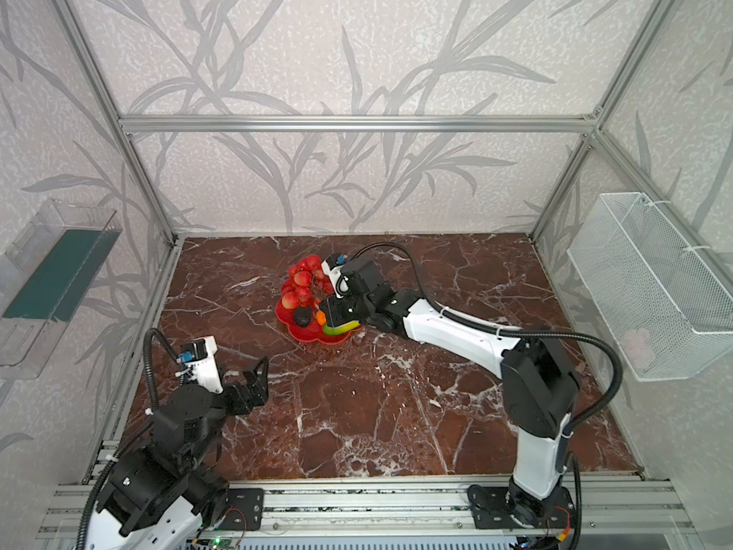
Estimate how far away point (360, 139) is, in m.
1.029
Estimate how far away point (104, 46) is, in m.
0.834
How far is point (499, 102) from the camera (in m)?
0.952
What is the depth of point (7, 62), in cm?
66.5
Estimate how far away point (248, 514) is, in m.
0.742
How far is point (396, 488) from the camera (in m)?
0.791
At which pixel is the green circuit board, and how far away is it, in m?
(218, 541), 0.720 m
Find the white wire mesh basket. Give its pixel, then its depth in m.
(648, 308), 0.813 m
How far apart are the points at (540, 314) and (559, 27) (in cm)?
68.9
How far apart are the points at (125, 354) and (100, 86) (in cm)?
66.0
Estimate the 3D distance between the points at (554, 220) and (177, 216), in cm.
118.1
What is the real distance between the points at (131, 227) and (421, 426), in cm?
91.5
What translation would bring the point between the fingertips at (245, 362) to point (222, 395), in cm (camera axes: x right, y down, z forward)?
-1.3, 2.7, -10.4
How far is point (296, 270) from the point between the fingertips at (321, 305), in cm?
11.6
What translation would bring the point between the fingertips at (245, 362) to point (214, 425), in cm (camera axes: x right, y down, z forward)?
-1.5, 6.2, -13.9
